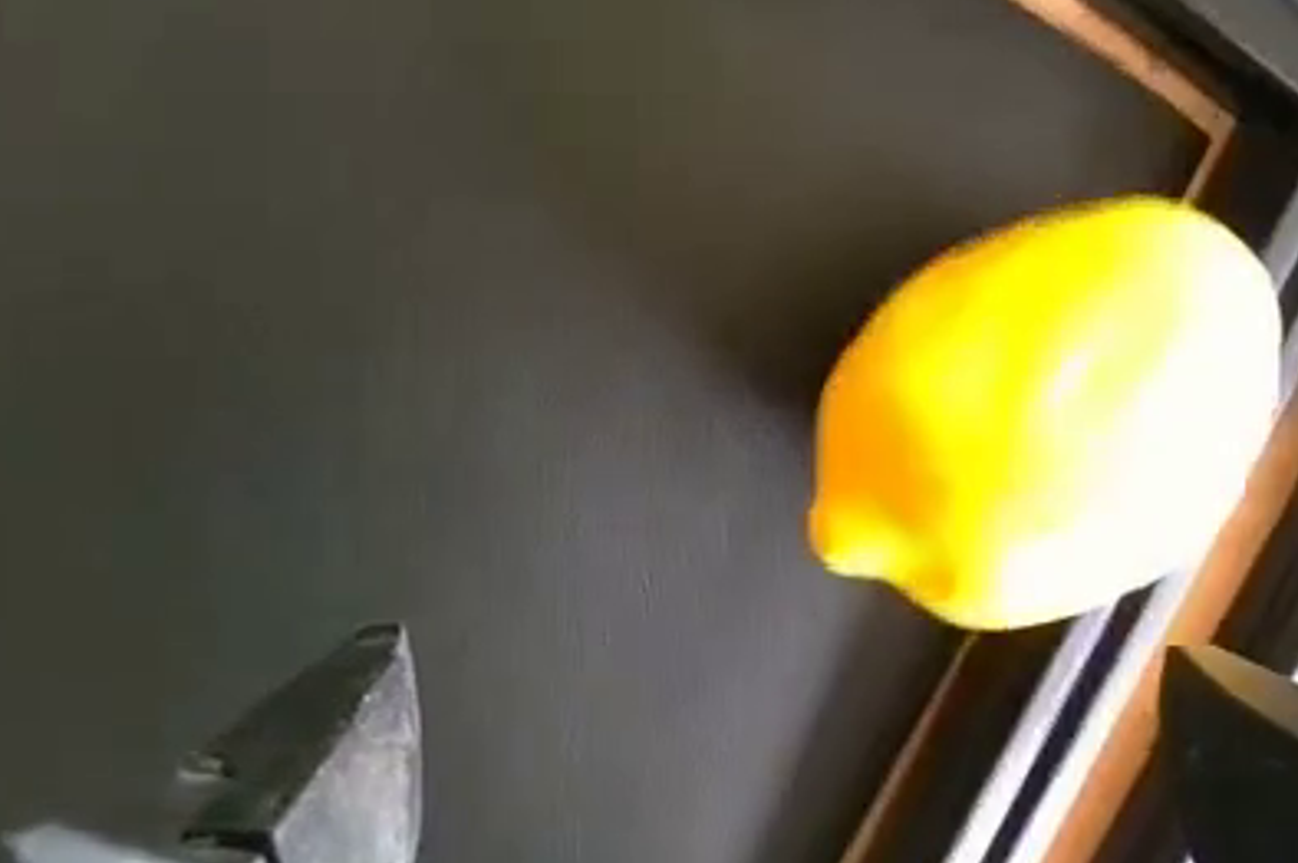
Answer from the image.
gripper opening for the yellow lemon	0.062 m
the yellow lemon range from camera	0.137 m
